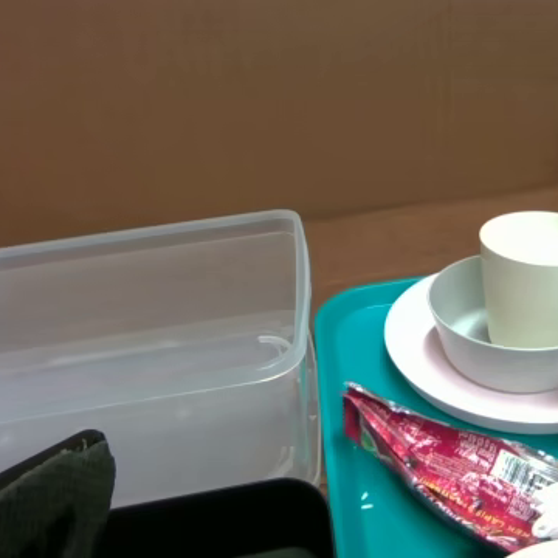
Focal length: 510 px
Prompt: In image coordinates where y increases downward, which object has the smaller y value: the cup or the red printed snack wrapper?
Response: the cup

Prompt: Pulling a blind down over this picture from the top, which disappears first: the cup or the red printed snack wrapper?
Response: the cup

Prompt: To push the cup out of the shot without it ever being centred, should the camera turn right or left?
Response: left

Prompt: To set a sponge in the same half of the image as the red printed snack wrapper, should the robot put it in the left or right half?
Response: right

